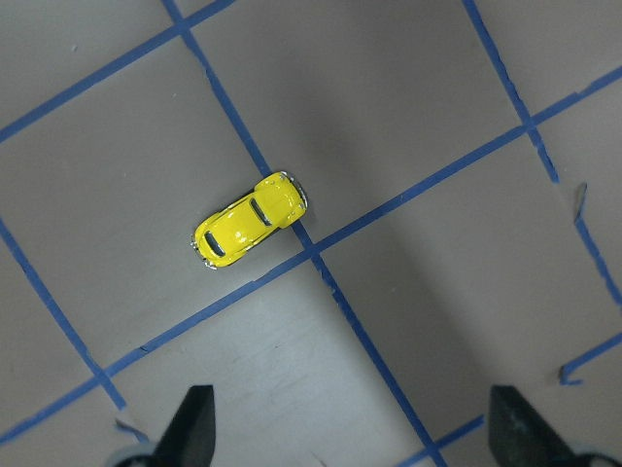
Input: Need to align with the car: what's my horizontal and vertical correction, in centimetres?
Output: Left 4.6 cm, up 6.0 cm
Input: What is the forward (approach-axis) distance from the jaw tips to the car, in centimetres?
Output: 24.0 cm
